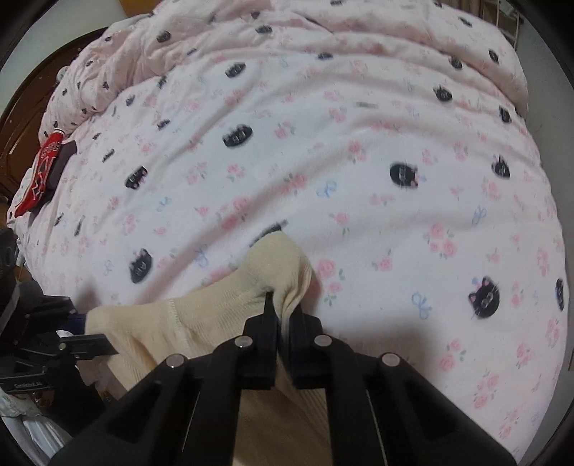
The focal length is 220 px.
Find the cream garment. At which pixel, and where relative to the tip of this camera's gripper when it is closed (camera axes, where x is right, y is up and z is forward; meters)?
(222, 305), offset (-0.036, -0.003, -0.004)

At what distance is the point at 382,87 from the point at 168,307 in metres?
0.33

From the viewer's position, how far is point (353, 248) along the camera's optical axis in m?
0.14

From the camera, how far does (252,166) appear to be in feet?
0.64

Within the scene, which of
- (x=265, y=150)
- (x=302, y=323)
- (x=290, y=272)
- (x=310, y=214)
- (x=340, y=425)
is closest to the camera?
(x=340, y=425)

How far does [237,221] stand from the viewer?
167 mm

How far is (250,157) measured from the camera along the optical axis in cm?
20.1

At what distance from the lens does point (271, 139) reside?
204 millimetres

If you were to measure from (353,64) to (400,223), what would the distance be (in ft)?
0.76

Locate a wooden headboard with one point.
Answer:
(22, 118)

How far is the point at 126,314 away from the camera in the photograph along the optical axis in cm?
12.3

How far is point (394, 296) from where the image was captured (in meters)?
0.12

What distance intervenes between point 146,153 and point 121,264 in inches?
6.32

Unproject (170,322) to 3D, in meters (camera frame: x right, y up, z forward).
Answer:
(-0.072, -0.053, 0.122)

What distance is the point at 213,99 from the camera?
256 mm

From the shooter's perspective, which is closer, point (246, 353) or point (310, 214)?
point (246, 353)

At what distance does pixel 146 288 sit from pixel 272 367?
145mm

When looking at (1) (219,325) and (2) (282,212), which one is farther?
(2) (282,212)

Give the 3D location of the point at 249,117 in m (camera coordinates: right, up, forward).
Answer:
(-0.037, 0.142, 0.225)
